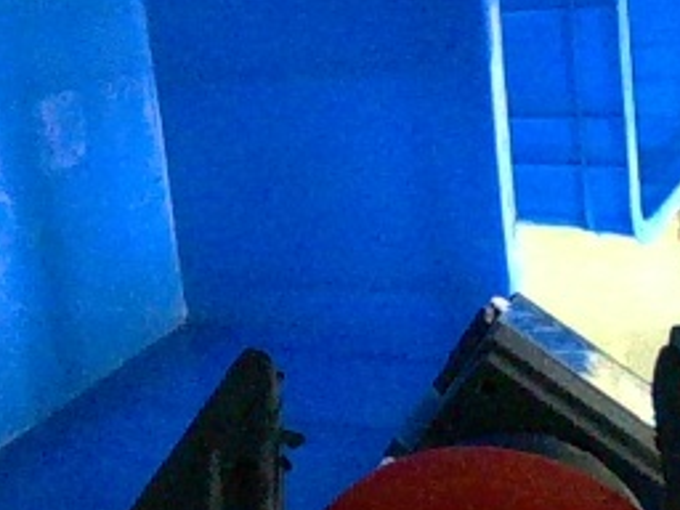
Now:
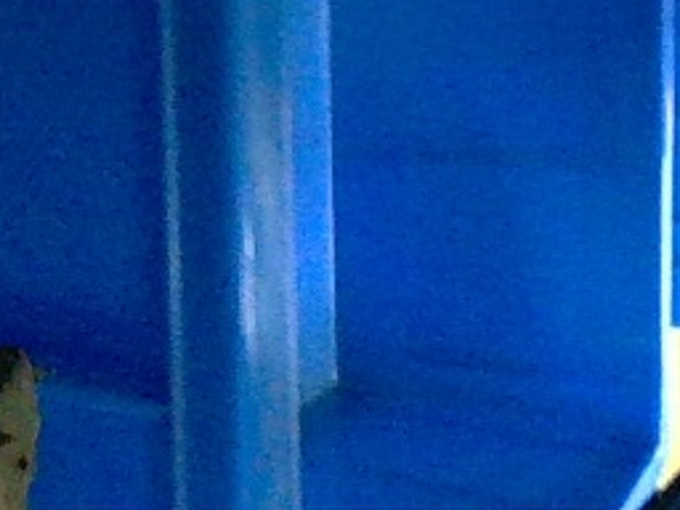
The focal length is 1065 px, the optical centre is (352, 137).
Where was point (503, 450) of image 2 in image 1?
[349, 371]
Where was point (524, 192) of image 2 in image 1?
[355, 104]
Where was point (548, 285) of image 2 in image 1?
[389, 197]
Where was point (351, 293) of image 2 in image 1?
[193, 225]
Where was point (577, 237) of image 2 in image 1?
[413, 145]
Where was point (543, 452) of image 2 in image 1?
[390, 369]
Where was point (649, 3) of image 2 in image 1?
out of view
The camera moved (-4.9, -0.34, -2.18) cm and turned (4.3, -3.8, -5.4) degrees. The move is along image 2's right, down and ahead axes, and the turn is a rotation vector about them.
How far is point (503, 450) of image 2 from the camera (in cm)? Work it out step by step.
Match in image 1: (349, 371)
Lens distortion: small
Without the rotation = (349, 371) rotated by (-4.3, 3.8, 5.4) degrees = (394, 459)
Disparity in x = 394 - 503 = -109 px
Pixels from centre = 394 - 352 = 42 px
Depth = (focal length * move right - pixels from centre * move ahead) / disparity = (1065 * (-4.9) - 42 * (-2.18)) / (-109) = (-5218.5 - (-91.56)) / (-109) = -5126.94 / (-109) = 47.0 cm
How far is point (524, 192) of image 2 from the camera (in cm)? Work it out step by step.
Match in image 1: (355, 104)
Lens distortion: small
Without the rotation = (355, 104) rotated by (-4.3, 3.8, 5.4) degrees = (425, 188)
Disparity in x = 425 - 524 = -99 px
Pixels from centre = 425 - 352 = 73 px
Depth = (focal length * move right - pixels from centre * move ahead) / disparity = (1065 * (-4.9) - 73 * (-2.18)) / (-99) = (-5218.5 - (-159.14)) / (-99) = -5059.36 / (-99) = 51.1 cm
